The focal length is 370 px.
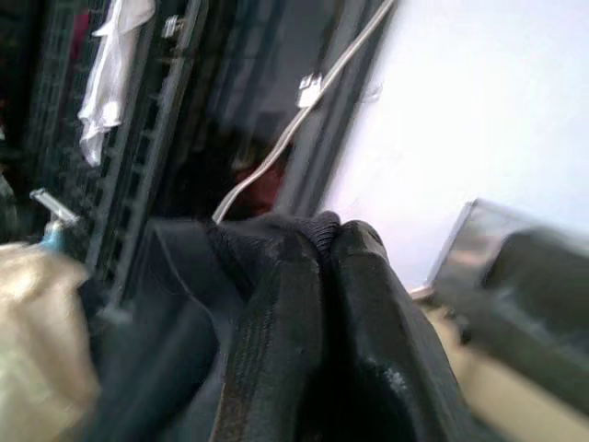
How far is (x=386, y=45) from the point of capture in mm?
695

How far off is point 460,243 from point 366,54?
42.9 centimetres

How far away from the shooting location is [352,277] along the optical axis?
0.068 meters

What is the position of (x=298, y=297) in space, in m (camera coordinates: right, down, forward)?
(0.001, 0.014, 0.063)

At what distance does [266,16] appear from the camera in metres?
0.934

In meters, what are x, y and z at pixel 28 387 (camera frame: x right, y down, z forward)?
(-0.255, 0.163, 0.356)

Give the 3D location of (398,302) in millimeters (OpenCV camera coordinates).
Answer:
(17, 14, 62)

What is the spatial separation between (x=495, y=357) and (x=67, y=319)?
47.3 cm

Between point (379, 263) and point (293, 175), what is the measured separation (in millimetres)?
762

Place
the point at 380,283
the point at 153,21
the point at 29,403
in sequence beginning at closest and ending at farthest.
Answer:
the point at 380,283
the point at 29,403
the point at 153,21

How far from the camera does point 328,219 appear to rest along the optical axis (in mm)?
97

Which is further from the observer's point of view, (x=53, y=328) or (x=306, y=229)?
(x=53, y=328)

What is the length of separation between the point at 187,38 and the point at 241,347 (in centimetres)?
113.6

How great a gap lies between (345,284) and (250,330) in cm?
1.9

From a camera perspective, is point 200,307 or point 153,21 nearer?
point 200,307

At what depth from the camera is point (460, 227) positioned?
1.583ft

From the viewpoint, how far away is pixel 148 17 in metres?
1.014

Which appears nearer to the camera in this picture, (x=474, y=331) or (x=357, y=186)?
(x=474, y=331)

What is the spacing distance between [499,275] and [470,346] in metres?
0.089

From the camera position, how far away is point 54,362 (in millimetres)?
378

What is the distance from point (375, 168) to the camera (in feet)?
2.346

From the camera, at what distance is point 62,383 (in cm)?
37.4

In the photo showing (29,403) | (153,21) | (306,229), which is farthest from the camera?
(153,21)
